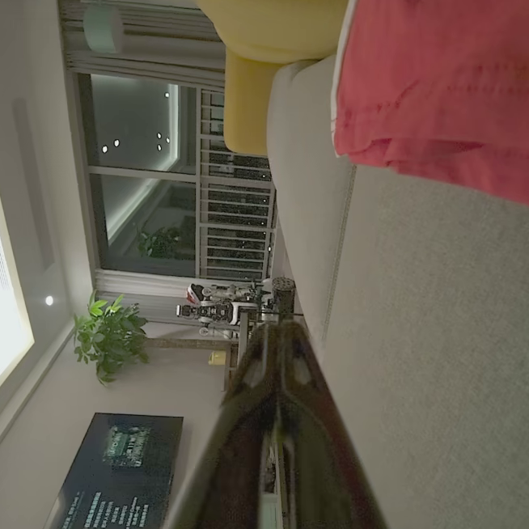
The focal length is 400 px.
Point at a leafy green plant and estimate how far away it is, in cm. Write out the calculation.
Position in the image: (108, 329)
Edge pixels: (109, 303), (112, 380)
Apparent size = sqrt((112 - 109)^2 + (380 - 303)^2) = 77 px
True size ≈ 76.4 cm
Depth = focal length * true size / apparent size = 400 * 76.4 / 77 = 396.9 cm
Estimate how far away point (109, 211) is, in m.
4.464
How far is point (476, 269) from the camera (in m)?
0.200
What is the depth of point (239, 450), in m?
0.068
